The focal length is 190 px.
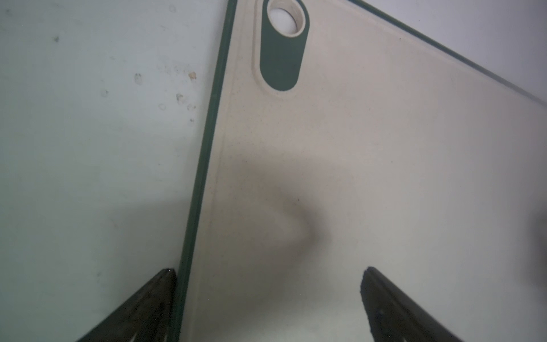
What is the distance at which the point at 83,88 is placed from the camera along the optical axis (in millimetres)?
91

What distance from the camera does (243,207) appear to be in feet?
0.34

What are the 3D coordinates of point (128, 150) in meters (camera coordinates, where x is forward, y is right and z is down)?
(0.094, -0.071, -0.008)

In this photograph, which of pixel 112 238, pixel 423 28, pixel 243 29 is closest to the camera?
pixel 112 238

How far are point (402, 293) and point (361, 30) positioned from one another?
16.1 cm

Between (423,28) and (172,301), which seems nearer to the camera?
(172,301)

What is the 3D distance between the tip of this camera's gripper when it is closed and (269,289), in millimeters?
18

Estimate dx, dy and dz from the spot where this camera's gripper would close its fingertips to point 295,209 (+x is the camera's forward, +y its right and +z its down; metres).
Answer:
(0.020, 0.015, -0.028)

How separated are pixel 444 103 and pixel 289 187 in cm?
16.5

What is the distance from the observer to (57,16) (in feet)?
0.30

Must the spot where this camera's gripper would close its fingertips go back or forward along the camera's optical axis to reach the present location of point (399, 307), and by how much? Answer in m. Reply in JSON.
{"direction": "back", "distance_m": 0.025}

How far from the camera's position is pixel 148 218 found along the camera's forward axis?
3.71 inches

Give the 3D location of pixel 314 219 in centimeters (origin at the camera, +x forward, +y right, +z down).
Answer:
(11.9, 2.7, 3.0)

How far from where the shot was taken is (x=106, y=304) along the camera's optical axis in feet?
0.28

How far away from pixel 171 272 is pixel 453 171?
223mm

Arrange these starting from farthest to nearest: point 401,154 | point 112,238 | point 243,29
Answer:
point 401,154 > point 243,29 > point 112,238

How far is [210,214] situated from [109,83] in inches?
3.09

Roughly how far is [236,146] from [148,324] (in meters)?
0.08

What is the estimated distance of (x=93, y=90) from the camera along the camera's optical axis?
0.09 meters

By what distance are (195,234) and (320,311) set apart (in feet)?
0.29

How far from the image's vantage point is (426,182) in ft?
0.50

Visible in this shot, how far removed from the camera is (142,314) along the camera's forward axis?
0.07 metres

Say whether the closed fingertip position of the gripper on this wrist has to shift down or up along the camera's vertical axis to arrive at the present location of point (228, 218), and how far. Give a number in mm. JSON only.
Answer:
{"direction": "up", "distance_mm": 26}

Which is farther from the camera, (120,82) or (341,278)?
(341,278)

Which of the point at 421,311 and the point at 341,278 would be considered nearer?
the point at 421,311

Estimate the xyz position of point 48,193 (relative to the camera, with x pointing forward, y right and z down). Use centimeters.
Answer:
(8.3, -9.8, 1.0)

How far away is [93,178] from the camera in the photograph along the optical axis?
8.9cm
